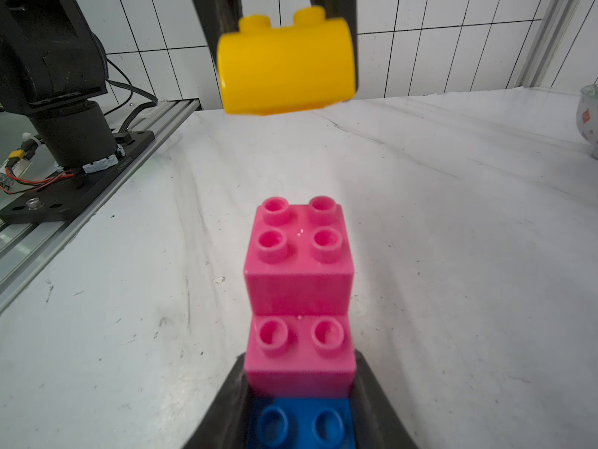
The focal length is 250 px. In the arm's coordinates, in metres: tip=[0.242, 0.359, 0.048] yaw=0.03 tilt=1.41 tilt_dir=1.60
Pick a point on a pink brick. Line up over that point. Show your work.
Pink brick: pixel (299, 349)
Where the gripper would land: (300, 368)
Offset right in the picture ≈ -0.001 m
Offset up in the picture ≈ -0.008 m (measured parallel to the ground, though from here the point appears above the landing spot)
Picture right, in the arm's axes = (cos(yaw), sin(yaw)) = (cos(0.03), sin(0.03)) = (1.000, 0.030)
Picture up, in the arm's axes = (-sin(yaw), cos(yaw)) = (-0.030, 1.000)
Move = offset right × picture right + offset up × picture up = -0.001 × (1.000, 0.030) + (-0.008) × (-0.030, 1.000) = (-0.001, -0.008) m
New position = tip + move = (0.242, 0.359) + (-0.001, -0.008) = (0.241, 0.351) m
Distance to move = √((-0.001)² + (-0.008)²) = 0.008 m
Lined up to begin with (within 0.02 m)? 0.008 < 0.02, so yes
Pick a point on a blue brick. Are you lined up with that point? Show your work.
Blue brick: pixel (299, 424)
Where the gripper would land: (300, 368)
Offset right in the picture ≈ -0.001 m
Offset up in the picture ≈ -0.020 m
Picture right, in the arm's axes = (cos(yaw), sin(yaw)) = (cos(0.03), sin(0.03)) = (1.000, 0.030)
Picture up, in the arm's axes = (-sin(yaw), cos(yaw)) = (-0.030, 1.000)
Move = offset right × picture right + offset up × picture up = -0.001 × (1.000, 0.030) + (-0.020) × (-0.030, 1.000) = (0.000, -0.020) m
New position = tip + move = (0.242, 0.359) + (0.000, -0.020) = (0.242, 0.339) m
Distance to move = √(0.000² + (-0.020)²) = 0.02000 m
Lined up (within 0.02 m)? 0.02000 ≥ 0.02, so no
